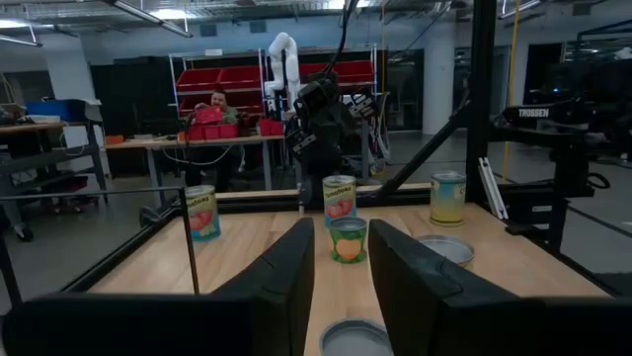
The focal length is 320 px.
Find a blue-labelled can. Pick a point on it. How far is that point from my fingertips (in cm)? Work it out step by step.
Where the fingertips would meet: pixel (347, 237), depth ≈ 11.0 cm
Blue-labelled can: pixel (448, 181), depth ≈ 63.1 cm
Forward = object depth − fingertip depth = 63.1 − 11.0 = 52.1 cm
Right of the fingertips ≈ 24.8 cm
Down from the fingertips ≈ -1.9 cm
Straight-line distance = √(forward² + right² + down²) = √(52.1² + 24.8² + (-1.9)²) = 57.7 cm
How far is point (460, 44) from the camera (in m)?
4.916
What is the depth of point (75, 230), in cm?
308.8
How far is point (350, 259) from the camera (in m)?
0.508
